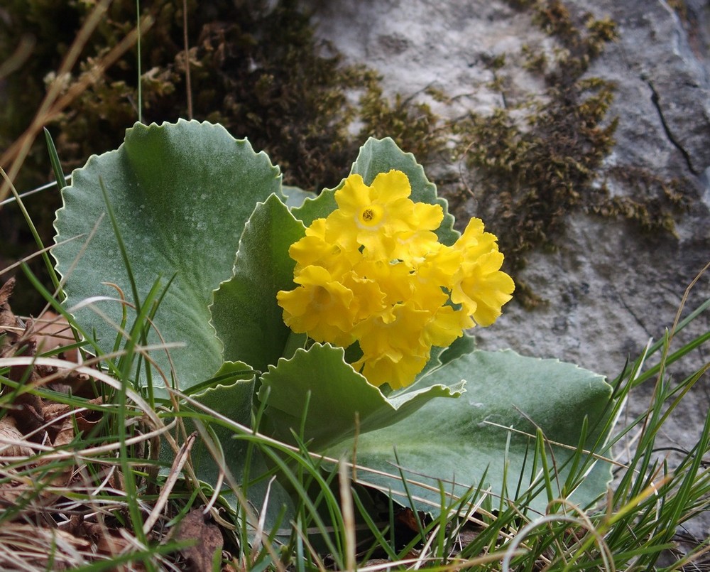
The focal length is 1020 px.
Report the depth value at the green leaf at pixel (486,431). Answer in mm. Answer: 281 mm
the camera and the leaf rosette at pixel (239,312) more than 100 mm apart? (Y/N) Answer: Y
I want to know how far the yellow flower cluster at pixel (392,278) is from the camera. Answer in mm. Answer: 248 mm
